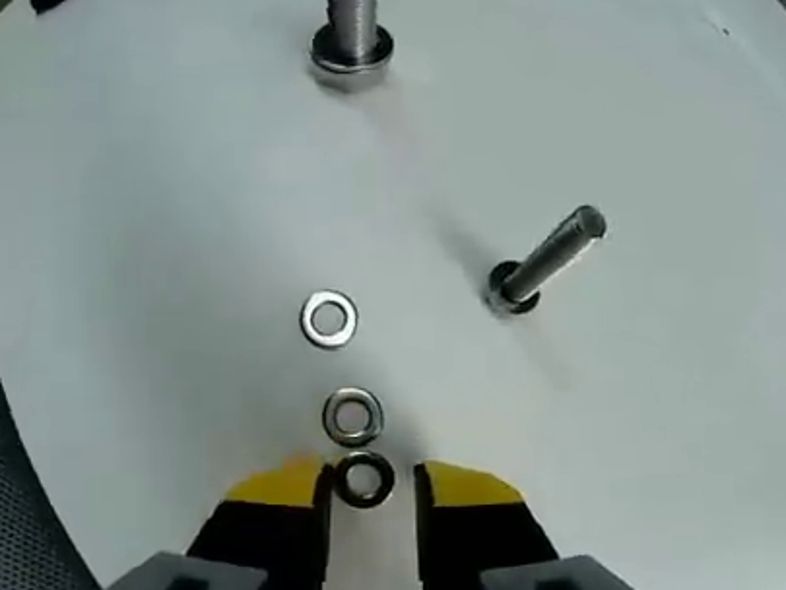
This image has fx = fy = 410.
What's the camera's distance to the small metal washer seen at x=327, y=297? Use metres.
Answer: The camera is 0.139 m from the small metal washer seen at x=327, y=297.
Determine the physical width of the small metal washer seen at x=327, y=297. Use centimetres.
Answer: Around 1.8 cm, I'd say.
